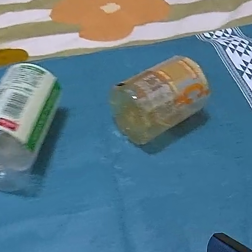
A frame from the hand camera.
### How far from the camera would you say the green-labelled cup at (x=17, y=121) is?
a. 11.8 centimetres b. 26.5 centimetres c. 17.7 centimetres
b.

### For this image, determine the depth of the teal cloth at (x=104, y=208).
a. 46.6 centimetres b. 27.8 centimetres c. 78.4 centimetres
b.

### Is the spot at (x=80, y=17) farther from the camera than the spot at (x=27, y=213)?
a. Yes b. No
a.

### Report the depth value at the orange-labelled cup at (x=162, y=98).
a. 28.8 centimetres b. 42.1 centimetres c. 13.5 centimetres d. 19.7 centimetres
a.

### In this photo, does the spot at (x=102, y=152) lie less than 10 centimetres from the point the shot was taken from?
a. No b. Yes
a.

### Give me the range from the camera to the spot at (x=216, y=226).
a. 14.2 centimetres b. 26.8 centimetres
b.

